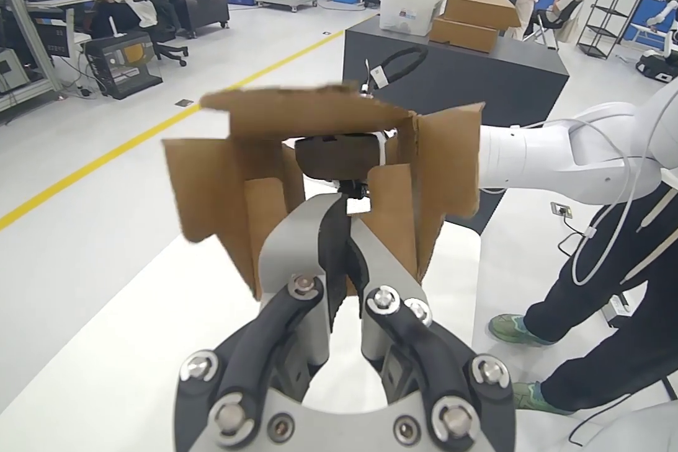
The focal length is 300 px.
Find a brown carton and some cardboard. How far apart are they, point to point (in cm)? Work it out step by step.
Brown carton: at (473, 7), depth ≈ 90.6 cm
Cardboard: at (462, 35), depth ≈ 95.1 cm
Gap in the image plane ≈ 6.7 cm
Depth gap = 95.1 − 90.6 = 4.5 cm
Distance = √(gap in the image plane² + depth gap²) = √(6.7² + 4.5²) = 8.1 cm
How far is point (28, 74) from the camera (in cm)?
216.4
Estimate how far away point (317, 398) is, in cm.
41.6
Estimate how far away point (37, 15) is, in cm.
211.5
